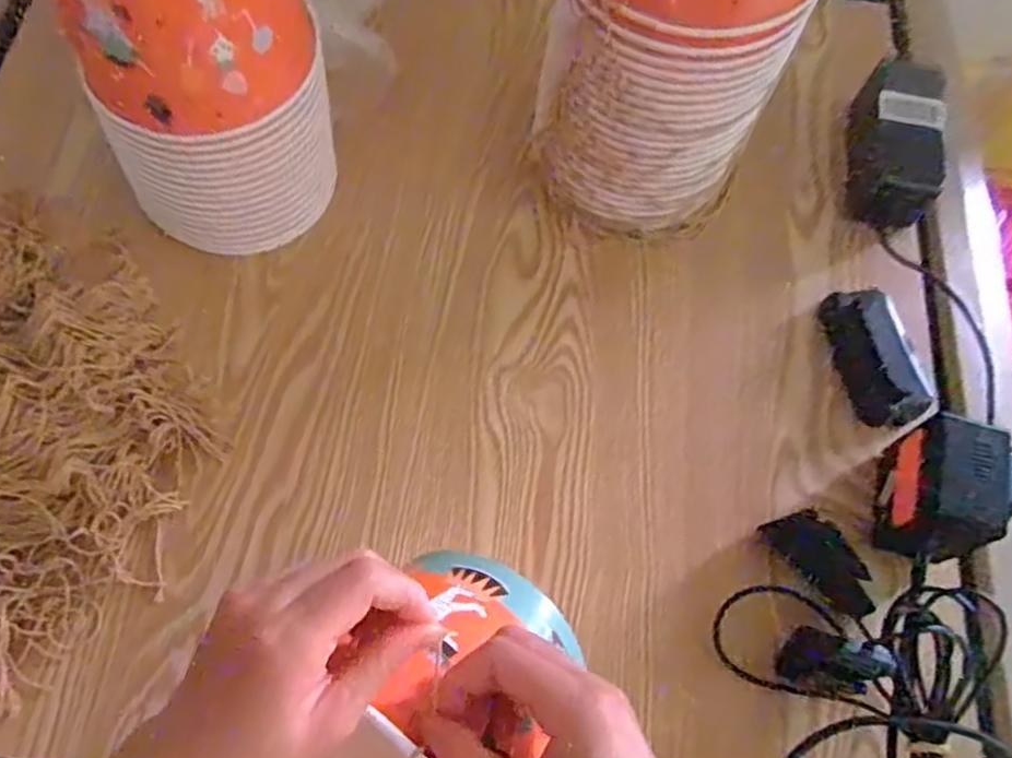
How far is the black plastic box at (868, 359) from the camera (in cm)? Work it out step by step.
Edge pixels: (842, 292), (904, 427)
Physical size ~ 11.1 cm
Size in the image = sqrt((904 - 842)**2 + (427 - 292)**2) = 149 px
Focal length ~ 740 px
Distance = focal length * physical size / size in the image = 740 * 11.1 / 149 = 55.1 cm
